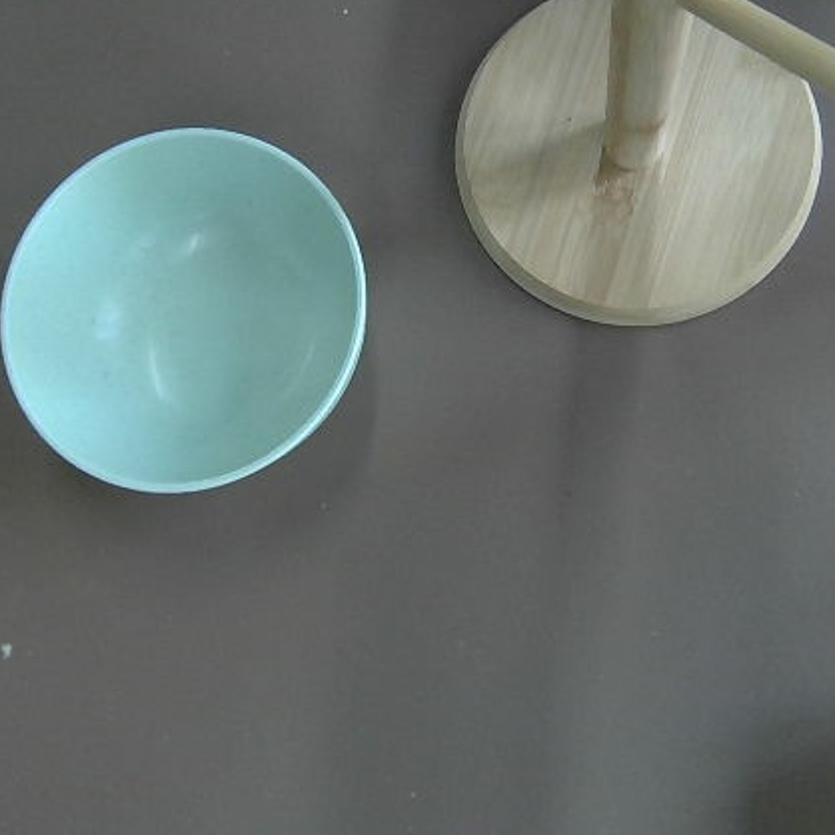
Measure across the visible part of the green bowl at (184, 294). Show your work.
Real span ≈ 13.4 cm
Opposite edges: (14, 394), (350, 226)
Span in the image = √((350 - 14)² + (394 - 226)²) = 376 px
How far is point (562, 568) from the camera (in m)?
0.361
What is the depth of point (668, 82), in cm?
30.2
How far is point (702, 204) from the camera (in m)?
0.371
